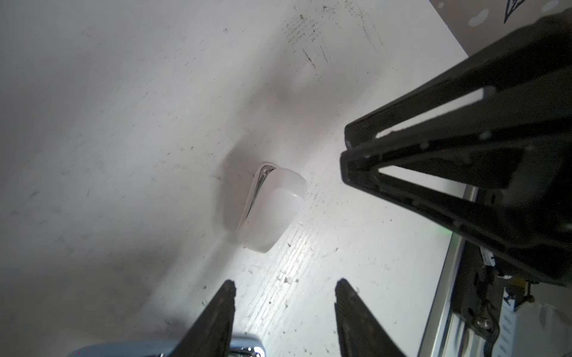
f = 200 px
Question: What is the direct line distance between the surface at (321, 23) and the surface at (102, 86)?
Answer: 20.5 cm

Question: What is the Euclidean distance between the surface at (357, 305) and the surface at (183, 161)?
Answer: Just about 13.4 cm.

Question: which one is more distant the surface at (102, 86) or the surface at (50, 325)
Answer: the surface at (102, 86)

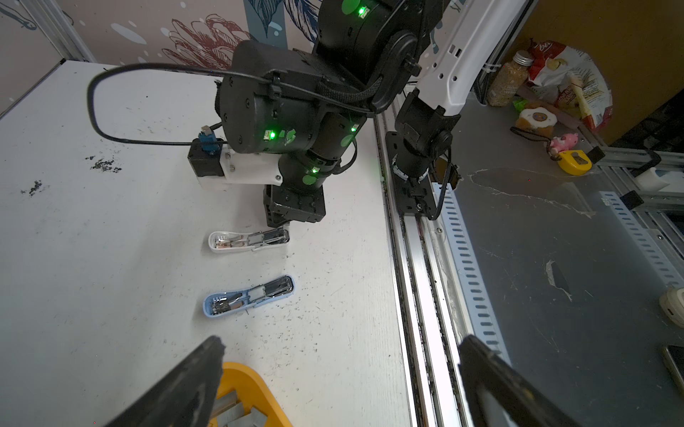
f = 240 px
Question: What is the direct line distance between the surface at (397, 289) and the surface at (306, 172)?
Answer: 21.9 cm

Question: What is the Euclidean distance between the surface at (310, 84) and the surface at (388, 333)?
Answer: Just about 30.0 cm.

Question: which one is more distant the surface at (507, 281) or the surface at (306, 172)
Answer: the surface at (507, 281)

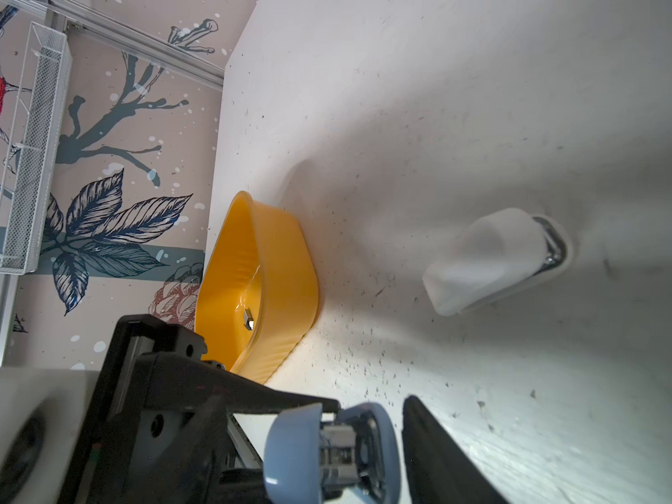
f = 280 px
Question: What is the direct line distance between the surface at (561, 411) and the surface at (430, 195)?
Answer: 11.8 cm

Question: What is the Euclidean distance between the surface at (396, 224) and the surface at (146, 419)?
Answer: Just about 17.3 cm.

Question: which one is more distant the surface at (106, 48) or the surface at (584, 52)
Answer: the surface at (106, 48)

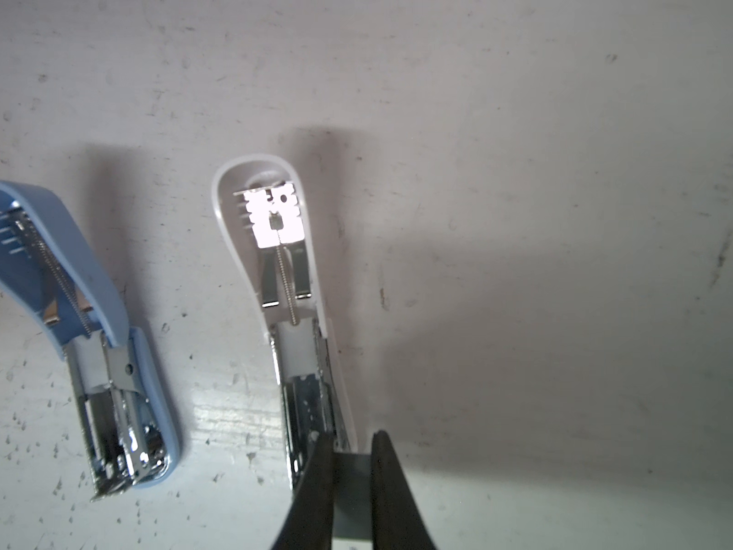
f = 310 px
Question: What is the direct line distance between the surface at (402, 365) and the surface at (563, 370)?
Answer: 6.2 cm

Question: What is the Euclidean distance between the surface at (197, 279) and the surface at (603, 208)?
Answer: Just about 16.2 cm.

